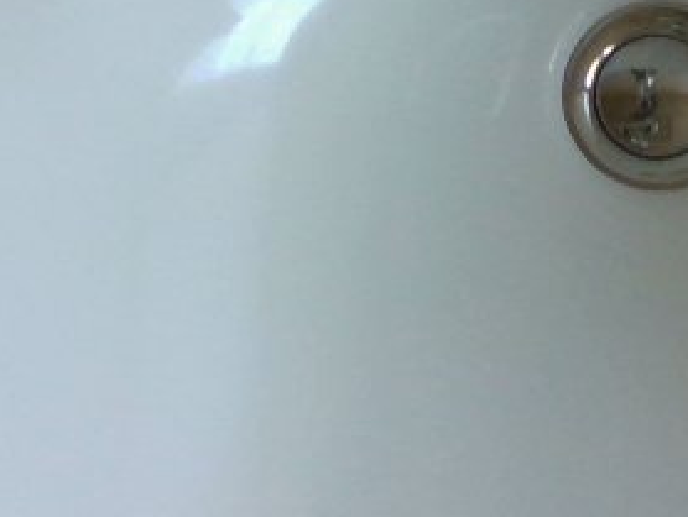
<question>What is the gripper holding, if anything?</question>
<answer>Nothing that can be seen</answer>
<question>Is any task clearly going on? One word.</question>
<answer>No</answer>
<question>What is the distance between the camera and the drain seen at (x=657, y=92) (centimeters)? No need to be exact.</question>
<answer>43 cm.</answer>
<question>Depth to pixel (x=518, y=16), please. Answer in centimeters. No need to be exact.</question>
<answer>42 cm.</answer>
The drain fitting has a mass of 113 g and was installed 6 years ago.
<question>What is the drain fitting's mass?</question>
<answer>The drain fitting has a mass of 113 g.</answer>
<question>Could you tell me how far apart the drain seen at (x=657, y=92) and pixel (x=647, y=382) really are (centimeters)? No need to be exact.</question>
<answer>8 cm.</answer>
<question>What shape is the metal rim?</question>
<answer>The metal rim is round, like a ring.</answer>
